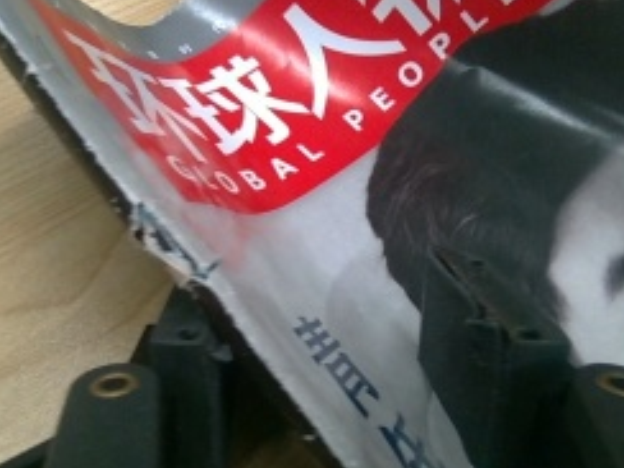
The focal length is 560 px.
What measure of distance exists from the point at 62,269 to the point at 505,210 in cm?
8.9

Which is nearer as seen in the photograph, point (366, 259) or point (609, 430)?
point (609, 430)

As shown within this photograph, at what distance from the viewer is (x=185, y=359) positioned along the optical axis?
65mm

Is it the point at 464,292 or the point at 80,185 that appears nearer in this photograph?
the point at 464,292

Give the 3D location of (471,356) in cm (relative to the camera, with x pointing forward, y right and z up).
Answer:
(7.5, 2.1, -1.6)

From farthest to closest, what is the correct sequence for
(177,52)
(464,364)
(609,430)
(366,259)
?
(177,52) → (366,259) → (464,364) → (609,430)

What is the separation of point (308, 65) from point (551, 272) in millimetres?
71

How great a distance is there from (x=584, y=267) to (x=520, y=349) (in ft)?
0.21

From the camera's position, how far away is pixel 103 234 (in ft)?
0.36

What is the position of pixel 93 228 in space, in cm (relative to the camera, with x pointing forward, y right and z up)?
(11.0, -4.5, 0.1)

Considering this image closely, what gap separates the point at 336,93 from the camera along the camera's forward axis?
0.13m

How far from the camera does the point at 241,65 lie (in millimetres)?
131

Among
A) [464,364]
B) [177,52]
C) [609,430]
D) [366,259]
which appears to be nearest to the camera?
[609,430]

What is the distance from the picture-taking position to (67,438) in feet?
0.17

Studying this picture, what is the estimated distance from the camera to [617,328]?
119 millimetres

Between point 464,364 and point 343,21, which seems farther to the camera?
point 343,21

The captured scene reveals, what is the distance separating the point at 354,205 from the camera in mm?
110

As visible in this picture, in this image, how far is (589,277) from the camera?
11.9cm

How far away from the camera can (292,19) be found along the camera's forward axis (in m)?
0.13

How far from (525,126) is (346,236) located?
0.203 feet

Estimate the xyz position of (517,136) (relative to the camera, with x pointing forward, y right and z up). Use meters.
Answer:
(0.133, 0.048, 0.022)

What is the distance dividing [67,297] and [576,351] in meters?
0.10

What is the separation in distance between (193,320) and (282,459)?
0.04 m
